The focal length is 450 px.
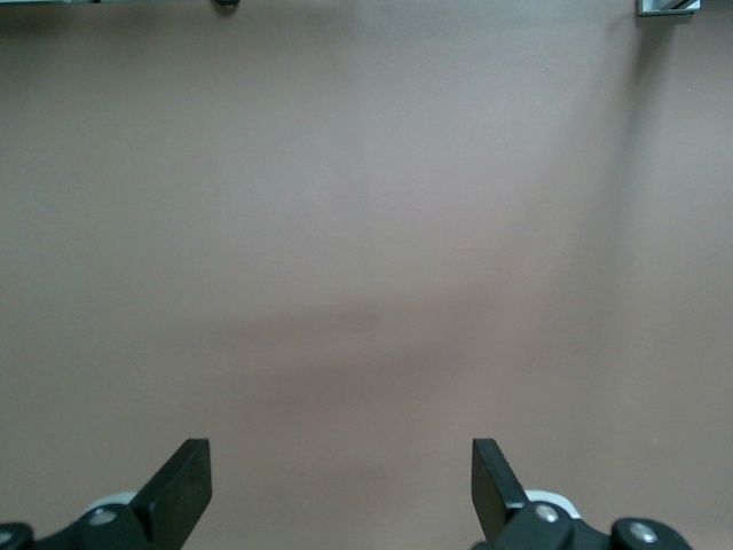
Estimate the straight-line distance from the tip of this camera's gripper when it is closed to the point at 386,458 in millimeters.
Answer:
497

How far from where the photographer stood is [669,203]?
2.010 feet

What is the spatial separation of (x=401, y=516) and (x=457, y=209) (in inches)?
17.39

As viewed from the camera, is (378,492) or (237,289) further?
(378,492)

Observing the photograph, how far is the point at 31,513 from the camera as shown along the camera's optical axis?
1.929 feet

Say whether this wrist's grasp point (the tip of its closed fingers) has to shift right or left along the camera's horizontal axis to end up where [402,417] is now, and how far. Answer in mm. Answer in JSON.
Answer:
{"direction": "right", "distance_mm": 55}

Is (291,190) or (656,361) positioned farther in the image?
(656,361)

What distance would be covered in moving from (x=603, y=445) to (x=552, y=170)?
40.7 centimetres

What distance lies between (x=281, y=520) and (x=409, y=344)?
0.31 m

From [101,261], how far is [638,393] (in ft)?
2.50

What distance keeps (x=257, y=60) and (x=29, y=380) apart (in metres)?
0.50

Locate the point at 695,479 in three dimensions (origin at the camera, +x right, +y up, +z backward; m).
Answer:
(0.495, -0.303, -0.670)

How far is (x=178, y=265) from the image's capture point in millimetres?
566

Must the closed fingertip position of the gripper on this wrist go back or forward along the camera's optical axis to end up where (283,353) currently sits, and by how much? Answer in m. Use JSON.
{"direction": "forward", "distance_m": 0.427}

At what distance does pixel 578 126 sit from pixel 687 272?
263mm

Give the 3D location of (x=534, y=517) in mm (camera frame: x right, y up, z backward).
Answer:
(39, -57, -105)

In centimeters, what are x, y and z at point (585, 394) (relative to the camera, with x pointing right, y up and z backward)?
(31.1, -16.6, -63.7)

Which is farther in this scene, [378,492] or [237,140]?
[378,492]

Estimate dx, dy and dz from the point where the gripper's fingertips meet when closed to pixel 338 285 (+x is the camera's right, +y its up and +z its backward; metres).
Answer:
(-0.031, 0.054, -0.423)

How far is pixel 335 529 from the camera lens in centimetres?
62.9

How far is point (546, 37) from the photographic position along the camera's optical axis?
22.54 inches

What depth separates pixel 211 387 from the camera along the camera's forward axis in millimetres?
589

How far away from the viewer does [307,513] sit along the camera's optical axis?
622 millimetres

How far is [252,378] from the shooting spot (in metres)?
0.59

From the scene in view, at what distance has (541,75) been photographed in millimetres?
577
